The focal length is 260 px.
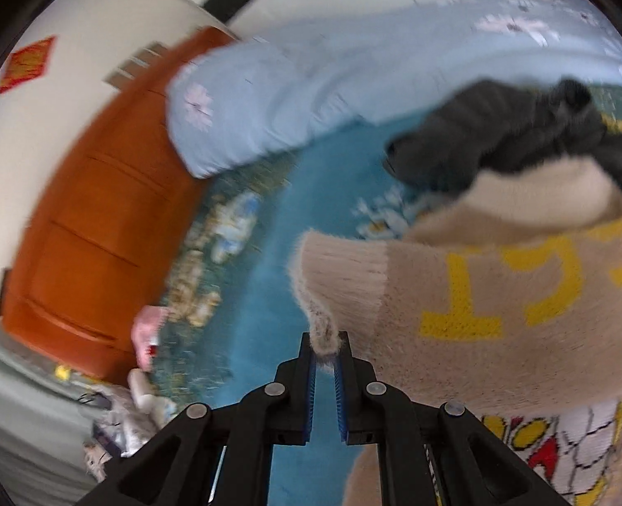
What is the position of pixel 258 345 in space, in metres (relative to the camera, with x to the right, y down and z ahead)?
(-0.080, 0.138, 0.360)

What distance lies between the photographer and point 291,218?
45.7 cm

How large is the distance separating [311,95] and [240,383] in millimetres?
588

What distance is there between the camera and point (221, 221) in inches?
26.42

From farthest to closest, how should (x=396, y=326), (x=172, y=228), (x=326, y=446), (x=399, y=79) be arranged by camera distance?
(x=172, y=228)
(x=399, y=79)
(x=326, y=446)
(x=396, y=326)

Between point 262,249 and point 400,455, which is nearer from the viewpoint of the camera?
point 400,455

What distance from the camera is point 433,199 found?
280 millimetres

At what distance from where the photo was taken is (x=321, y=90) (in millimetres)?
493

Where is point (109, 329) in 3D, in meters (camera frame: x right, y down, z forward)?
(-0.697, 0.253, 0.645)

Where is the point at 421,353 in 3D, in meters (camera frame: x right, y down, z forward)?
(0.067, 0.061, 0.136)

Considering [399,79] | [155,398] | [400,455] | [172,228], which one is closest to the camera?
[400,455]

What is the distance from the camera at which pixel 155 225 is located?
2.547 feet

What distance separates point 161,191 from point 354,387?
0.927 m

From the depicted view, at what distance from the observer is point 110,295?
25.98 inches

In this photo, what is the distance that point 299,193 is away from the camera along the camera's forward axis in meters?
0.476

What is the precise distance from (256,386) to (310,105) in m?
0.544

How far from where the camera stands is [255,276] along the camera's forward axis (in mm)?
445

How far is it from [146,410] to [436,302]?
76.9 cm

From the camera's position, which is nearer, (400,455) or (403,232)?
(400,455)

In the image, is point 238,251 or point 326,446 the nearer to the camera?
point 326,446

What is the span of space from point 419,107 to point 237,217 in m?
0.472

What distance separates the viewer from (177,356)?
0.519 meters

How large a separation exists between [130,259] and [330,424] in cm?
82.0
